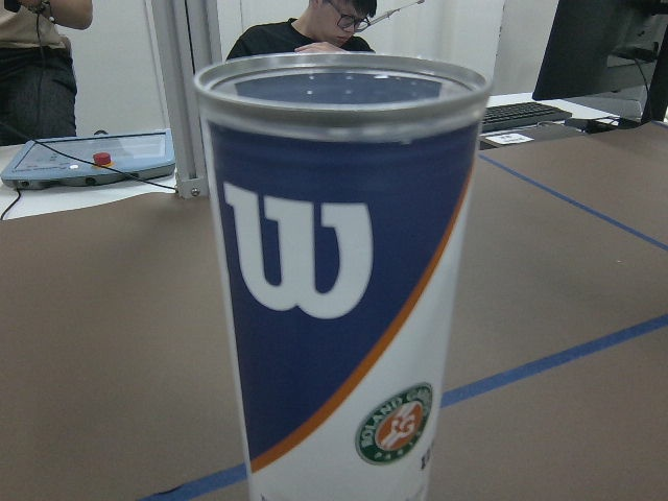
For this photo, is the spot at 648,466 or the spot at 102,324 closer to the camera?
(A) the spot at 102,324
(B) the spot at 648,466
B
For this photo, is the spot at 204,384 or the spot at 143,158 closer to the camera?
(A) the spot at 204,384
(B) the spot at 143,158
A
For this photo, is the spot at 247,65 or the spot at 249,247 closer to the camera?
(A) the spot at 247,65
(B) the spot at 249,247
B
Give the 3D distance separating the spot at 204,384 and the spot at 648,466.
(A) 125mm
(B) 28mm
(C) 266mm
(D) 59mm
C
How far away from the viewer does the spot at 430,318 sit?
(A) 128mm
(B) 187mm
A
